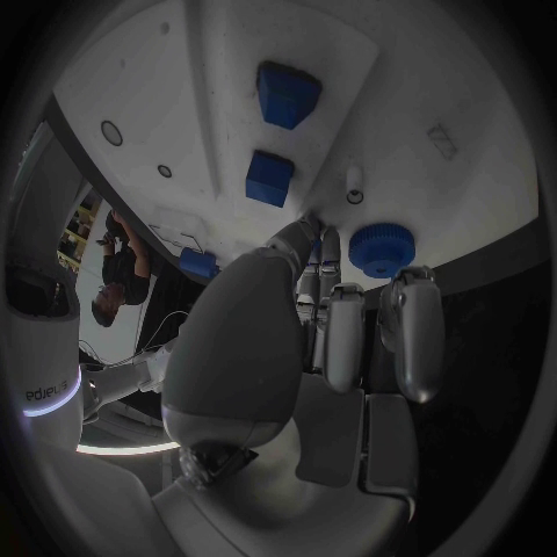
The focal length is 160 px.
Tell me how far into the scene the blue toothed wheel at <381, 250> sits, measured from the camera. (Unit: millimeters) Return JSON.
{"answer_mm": 107}
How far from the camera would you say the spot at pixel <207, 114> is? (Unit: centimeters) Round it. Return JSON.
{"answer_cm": 6}
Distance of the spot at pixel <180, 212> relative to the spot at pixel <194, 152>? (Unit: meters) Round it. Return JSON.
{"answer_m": 0.10}
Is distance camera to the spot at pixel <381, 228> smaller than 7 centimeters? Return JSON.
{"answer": false}
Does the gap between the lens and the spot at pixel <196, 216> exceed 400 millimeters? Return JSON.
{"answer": false}
